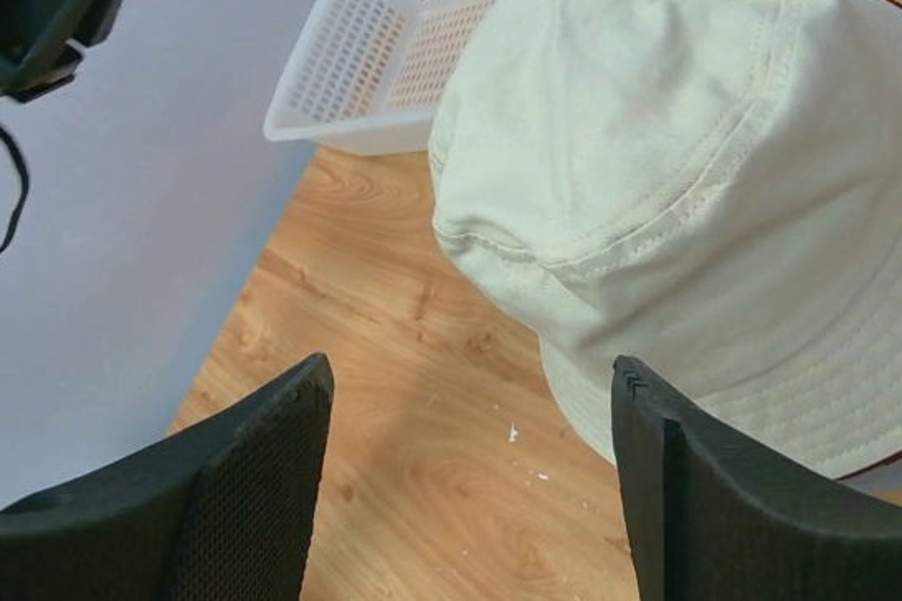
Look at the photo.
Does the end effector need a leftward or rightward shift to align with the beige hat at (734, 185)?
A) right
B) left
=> A)
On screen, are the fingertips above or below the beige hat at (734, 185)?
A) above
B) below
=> B)
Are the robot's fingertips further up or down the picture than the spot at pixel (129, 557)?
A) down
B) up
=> B)
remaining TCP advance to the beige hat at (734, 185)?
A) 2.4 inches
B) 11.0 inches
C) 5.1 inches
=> A)
